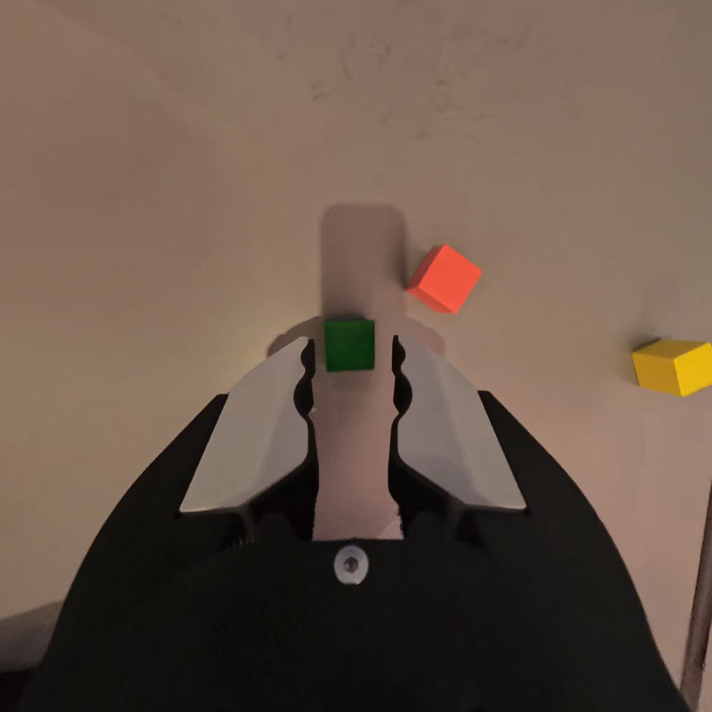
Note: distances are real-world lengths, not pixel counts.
Estimate the distance that separates point (x=257, y=441) and point (x=170, y=126). No need to be exact. Spell it out. Seventeen centimetres.
Estimate the distance that separates point (x=247, y=26) and point (x=421, y=351). No need to be exact. Spell it out. Eighteen centimetres.
Estimate the distance that separates point (x=648, y=518) and point (x=536, y=468). No need to be exact. Spell it out. Twenty-four centimetres.
For this image, determine the depth of point (x=247, y=26). No need to be exact. Spell it out. Fifteen centimetres.
Answer this for the image: point (x=536, y=468) closer to the camera than point (x=421, y=351)? Yes.
Estimate how far from the lens point (x=648, y=518) is. No need to be exact. Spell it out. Twenty-two centimetres.
